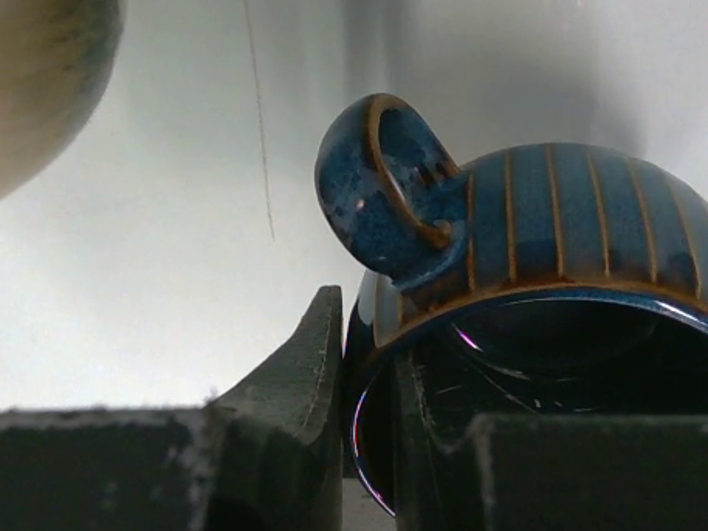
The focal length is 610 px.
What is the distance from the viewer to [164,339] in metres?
0.222

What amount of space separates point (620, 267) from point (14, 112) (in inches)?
3.65

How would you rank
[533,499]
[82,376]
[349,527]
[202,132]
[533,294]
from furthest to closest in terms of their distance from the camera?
[349,527], [82,376], [202,132], [533,294], [533,499]

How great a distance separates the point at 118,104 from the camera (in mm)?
166

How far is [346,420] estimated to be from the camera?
11.2 cm

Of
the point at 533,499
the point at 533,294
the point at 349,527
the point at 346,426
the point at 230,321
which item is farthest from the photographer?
the point at 349,527

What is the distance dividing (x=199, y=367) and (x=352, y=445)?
5.03 inches

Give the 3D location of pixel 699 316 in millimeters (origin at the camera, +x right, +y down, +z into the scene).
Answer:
(49, 7, 85)

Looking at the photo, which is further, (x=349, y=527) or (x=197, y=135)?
(x=349, y=527)

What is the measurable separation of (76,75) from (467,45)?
3.57 inches

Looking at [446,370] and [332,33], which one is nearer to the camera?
[446,370]

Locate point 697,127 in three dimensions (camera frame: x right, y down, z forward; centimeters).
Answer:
(9.1, -3.6, 15.4)

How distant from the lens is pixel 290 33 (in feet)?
0.491

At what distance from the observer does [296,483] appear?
5.9 centimetres

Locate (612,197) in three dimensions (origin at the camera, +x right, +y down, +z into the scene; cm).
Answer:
(4.1, -1.1, 9.4)

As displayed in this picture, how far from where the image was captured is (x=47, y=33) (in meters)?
0.091

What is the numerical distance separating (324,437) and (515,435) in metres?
0.050

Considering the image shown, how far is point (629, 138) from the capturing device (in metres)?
0.158

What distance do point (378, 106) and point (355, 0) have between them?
0.193 feet

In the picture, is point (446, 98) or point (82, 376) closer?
point (446, 98)

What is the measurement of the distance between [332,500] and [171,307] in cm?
13.2

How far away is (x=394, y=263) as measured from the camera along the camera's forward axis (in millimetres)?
97

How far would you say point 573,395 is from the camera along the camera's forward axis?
14.5 cm
